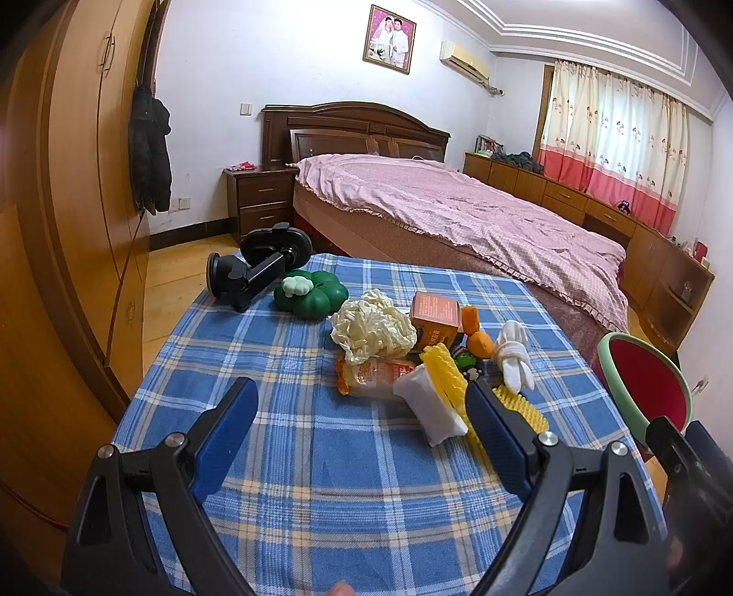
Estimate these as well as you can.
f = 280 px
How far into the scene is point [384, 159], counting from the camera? approximately 208.9 cm
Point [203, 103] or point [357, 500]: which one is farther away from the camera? point [203, 103]
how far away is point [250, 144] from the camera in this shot approximately 172.1 cm
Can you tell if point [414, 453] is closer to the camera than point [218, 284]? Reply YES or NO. YES
